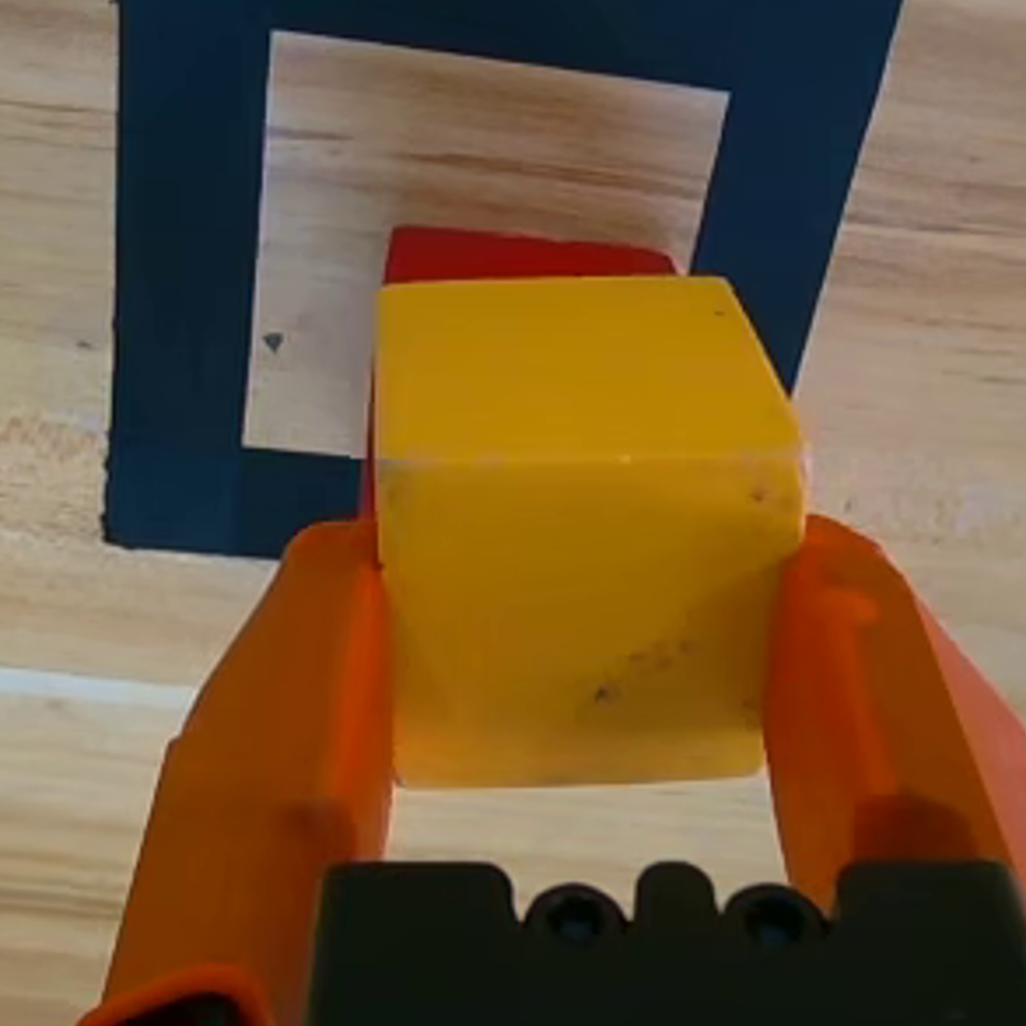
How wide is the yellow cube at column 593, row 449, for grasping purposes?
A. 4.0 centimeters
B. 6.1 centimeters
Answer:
A
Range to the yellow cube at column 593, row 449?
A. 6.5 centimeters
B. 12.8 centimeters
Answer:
B
